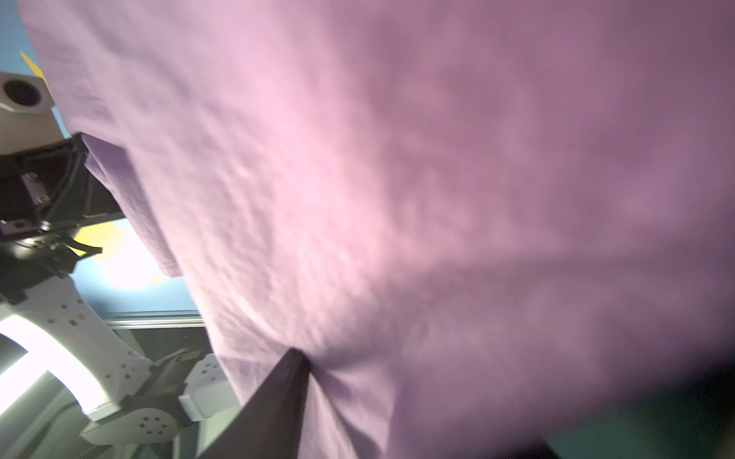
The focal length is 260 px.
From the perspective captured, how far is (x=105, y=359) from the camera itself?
1.140 feet

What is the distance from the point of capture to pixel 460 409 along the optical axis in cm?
7.0

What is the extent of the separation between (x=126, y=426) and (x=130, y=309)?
468 mm

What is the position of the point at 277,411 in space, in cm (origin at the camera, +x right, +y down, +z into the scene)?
(-2.2, 4.3, 6.3)

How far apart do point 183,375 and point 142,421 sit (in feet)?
0.199

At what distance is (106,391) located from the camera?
1.068 ft

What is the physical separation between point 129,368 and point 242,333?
40.3 cm

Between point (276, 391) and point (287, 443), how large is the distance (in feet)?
0.044

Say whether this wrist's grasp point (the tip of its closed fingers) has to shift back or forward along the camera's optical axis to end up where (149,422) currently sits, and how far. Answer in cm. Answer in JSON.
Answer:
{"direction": "forward", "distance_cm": 23.2}

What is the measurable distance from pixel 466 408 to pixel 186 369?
420mm

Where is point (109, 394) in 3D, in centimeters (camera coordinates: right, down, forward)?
(-32.4, 20.4, 32.5)

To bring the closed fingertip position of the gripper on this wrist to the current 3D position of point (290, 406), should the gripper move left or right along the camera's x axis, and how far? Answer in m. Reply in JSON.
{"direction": "left", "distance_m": 0.021}

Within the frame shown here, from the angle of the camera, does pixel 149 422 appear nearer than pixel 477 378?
No

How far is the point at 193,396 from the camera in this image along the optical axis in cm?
33.1

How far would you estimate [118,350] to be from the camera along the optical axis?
0.364 metres

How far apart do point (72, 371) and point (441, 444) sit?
0.488 meters

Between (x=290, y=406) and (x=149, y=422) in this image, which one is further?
(x=149, y=422)

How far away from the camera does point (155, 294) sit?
0.661m

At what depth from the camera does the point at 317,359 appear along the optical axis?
8.7 centimetres

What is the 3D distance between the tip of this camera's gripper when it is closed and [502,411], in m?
0.048

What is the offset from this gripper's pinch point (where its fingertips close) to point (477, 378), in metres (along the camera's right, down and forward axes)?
(0.027, -0.014, -0.032)

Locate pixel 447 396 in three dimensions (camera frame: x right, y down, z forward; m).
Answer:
(0.021, 0.043, 0.067)

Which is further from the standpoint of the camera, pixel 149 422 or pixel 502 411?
pixel 149 422

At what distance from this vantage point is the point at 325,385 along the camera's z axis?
3.53 inches

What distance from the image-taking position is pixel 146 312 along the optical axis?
679 mm
